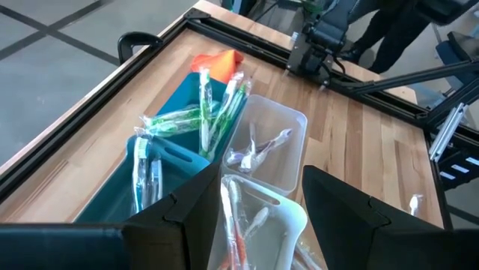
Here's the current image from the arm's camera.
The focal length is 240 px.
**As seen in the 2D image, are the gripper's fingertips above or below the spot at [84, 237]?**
above

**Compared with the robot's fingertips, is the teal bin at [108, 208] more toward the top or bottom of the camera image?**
bottom

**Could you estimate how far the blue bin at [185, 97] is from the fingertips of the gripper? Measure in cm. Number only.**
41.9

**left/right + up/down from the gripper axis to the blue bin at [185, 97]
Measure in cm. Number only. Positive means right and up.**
(-12.6, -3.8)

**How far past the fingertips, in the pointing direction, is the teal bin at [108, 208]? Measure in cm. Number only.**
19.4

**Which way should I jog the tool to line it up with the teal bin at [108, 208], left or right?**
left

